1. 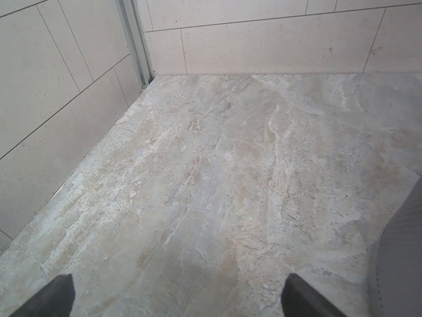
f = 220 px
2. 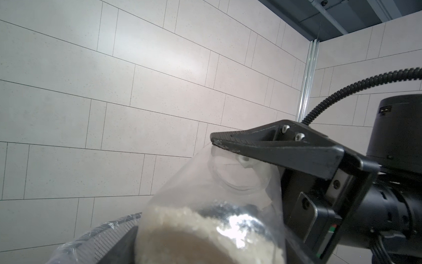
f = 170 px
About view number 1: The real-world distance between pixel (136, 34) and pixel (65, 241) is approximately 37 cm.
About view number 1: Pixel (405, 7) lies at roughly 35 cm from the camera.
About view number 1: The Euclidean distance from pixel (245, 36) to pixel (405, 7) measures 22 cm.
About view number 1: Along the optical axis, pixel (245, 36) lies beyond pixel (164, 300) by 25 cm.
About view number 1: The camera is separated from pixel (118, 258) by 19 cm.
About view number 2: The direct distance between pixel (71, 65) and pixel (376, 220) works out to 63 cm.
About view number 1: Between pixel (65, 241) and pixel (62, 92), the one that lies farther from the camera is pixel (62, 92).
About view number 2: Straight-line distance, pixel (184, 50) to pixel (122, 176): 43 cm.
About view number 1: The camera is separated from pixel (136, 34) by 41 cm.
